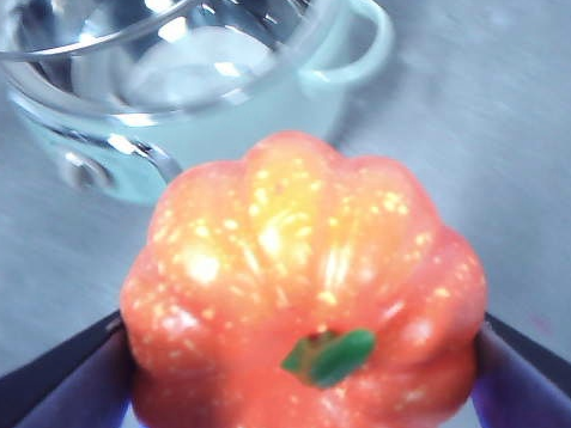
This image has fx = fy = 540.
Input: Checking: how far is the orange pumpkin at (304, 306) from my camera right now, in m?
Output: 0.095 m, roughly.
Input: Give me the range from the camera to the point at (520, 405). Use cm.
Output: 9.1 cm, roughly.
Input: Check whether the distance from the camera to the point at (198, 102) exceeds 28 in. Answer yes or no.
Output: No.
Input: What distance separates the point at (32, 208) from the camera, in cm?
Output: About 44.8 cm.
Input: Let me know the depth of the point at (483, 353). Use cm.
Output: I'd say 10.6 cm.
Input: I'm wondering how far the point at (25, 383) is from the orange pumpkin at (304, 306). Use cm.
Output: I get 4.5 cm.
